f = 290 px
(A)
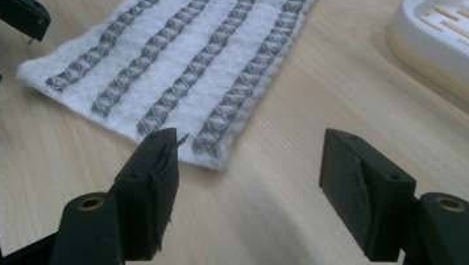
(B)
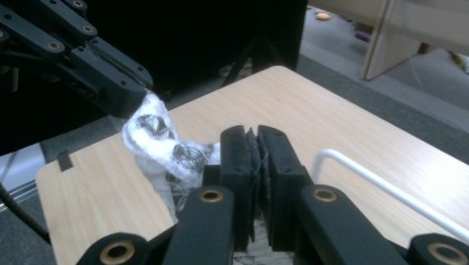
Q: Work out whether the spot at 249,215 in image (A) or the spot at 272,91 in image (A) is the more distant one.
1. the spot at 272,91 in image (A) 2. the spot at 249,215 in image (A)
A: 1
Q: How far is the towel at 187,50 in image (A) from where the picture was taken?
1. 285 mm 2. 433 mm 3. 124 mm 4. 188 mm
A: 4
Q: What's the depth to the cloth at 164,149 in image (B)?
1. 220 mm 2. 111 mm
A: 2
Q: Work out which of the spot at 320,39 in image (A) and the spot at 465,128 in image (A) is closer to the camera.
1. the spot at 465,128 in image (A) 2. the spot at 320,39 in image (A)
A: 1
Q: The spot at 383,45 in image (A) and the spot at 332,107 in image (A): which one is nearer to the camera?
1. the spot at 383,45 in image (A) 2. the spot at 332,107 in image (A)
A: 2
